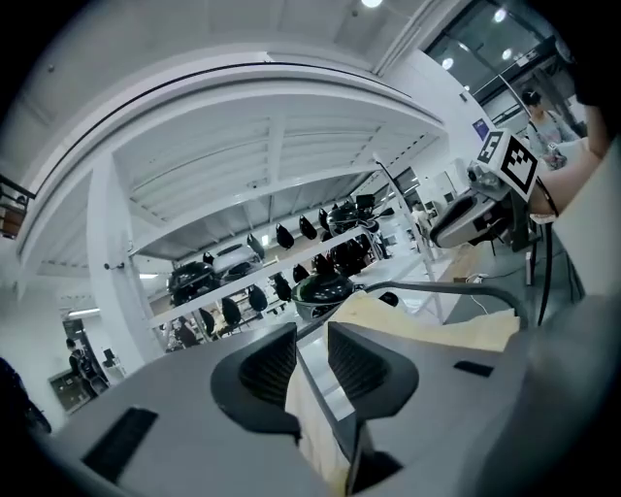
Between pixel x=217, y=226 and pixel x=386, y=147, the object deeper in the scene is pixel x=386, y=147.
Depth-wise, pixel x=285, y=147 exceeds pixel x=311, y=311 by 86cm.
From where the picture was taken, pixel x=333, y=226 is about 115cm away.
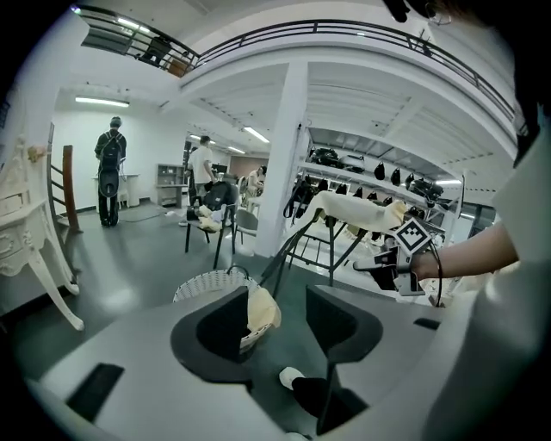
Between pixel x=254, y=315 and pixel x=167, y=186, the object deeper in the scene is pixel x=167, y=186.
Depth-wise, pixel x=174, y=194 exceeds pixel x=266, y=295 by 288cm.
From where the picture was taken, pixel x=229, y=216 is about 124cm away.
